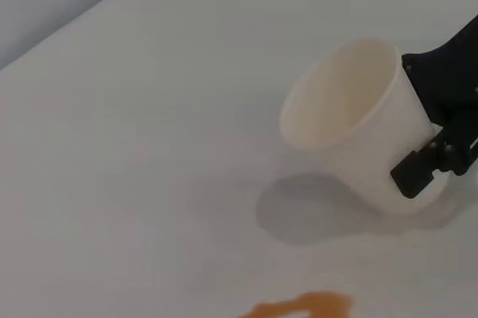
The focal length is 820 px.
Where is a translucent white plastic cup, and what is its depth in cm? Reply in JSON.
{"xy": [353, 112], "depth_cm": 44.3}
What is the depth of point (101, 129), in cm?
56.7
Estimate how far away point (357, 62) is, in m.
0.448
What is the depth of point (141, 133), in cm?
56.2
